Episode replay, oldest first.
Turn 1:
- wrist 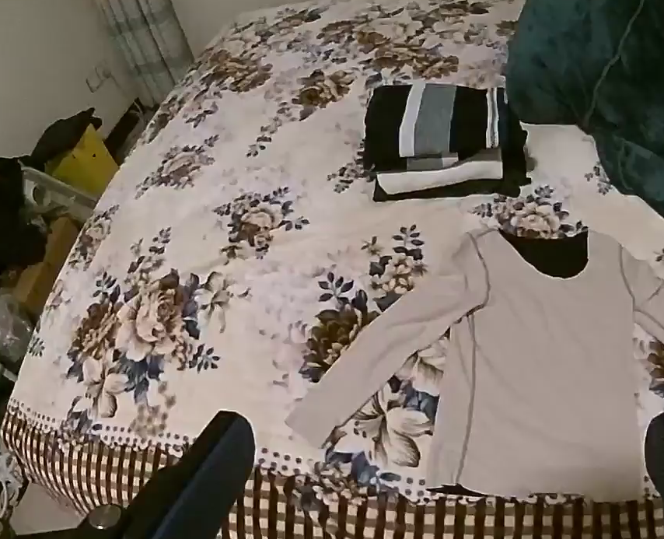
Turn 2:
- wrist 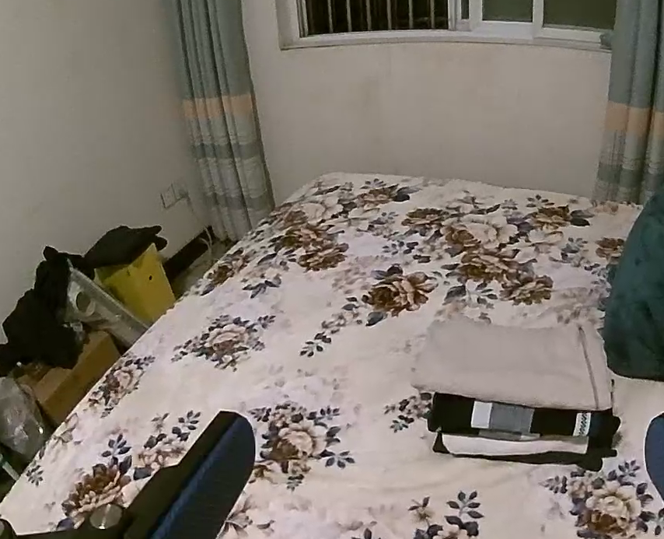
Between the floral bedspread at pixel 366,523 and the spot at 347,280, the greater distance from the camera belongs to the spot at 347,280.
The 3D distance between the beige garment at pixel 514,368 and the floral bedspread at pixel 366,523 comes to 34.5 centimeters.
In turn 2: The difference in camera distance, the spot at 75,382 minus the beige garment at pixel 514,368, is 82.1 centimeters.
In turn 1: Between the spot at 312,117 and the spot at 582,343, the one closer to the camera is the spot at 582,343.
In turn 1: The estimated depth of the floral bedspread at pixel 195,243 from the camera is 101.6 centimeters.
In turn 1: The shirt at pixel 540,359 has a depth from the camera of 69.4 centimeters.
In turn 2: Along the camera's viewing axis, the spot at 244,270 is 135.1 centimeters out.
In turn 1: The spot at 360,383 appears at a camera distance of 74.5 centimeters.
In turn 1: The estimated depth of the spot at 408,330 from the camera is 77.7 centimeters.
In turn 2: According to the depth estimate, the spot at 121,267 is 183.3 centimeters from the camera.
